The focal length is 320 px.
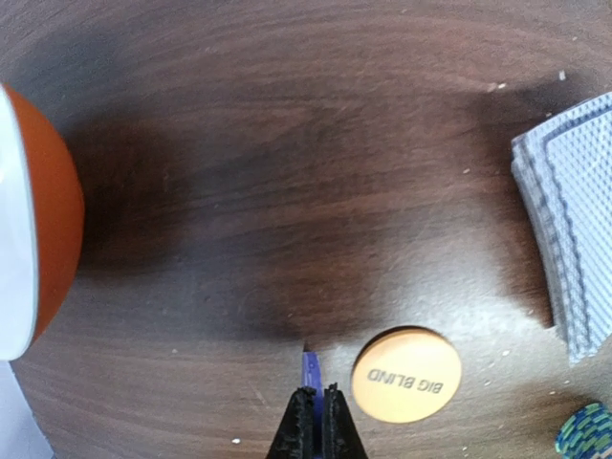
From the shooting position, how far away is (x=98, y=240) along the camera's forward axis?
0.425 ft

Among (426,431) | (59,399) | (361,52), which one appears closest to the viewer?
(361,52)

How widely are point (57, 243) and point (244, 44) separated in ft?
0.335

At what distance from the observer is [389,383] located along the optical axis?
0.127m

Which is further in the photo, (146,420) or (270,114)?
(146,420)

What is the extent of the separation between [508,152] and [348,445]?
11.5 cm

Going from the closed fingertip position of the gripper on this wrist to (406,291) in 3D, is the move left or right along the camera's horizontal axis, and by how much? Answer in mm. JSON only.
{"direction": "right", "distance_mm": 35}

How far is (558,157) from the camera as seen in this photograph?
0.262ft

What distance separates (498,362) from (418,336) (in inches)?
1.79

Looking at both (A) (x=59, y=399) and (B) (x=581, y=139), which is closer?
(B) (x=581, y=139)

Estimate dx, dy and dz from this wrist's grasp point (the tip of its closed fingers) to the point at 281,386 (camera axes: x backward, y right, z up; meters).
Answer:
(-0.041, -0.016, -0.014)

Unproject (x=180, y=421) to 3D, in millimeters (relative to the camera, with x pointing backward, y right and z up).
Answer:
(-145, -73, -99)

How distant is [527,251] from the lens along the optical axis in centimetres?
11.4

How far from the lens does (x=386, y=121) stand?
110 mm

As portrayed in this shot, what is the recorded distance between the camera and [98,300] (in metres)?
0.136

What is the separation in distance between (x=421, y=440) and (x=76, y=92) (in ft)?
0.802

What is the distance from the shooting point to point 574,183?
0.082 m

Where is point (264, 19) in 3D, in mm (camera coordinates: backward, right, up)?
(-106, -20, 87)

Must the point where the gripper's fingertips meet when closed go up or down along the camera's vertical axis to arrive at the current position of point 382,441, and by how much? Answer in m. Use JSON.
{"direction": "down", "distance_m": 0.049}

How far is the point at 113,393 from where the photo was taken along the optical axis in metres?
0.147

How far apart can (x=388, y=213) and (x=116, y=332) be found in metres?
0.142

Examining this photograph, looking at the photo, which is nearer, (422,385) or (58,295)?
(58,295)

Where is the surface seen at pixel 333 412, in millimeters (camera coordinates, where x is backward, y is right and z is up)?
(-76, 5, -45)

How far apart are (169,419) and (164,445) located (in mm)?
27

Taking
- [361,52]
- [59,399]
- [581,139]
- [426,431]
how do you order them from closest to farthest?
[581,139] < [361,52] < [426,431] < [59,399]

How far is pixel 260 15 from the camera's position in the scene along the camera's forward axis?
0.348ft

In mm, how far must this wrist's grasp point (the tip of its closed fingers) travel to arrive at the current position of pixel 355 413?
53
